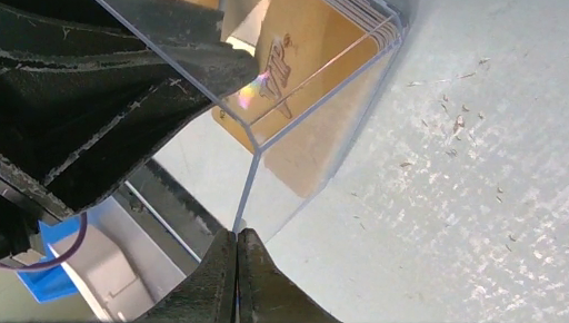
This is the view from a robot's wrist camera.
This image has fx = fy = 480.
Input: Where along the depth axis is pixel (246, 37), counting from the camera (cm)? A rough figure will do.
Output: 17 centimetres
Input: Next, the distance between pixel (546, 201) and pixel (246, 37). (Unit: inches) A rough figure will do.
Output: 4 inches
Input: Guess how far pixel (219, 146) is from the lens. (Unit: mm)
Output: 256 millimetres
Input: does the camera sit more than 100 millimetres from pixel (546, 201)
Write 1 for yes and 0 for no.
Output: 1
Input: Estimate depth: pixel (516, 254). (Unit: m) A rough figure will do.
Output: 0.16 metres
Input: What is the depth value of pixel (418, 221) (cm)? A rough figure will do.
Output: 18 centimetres
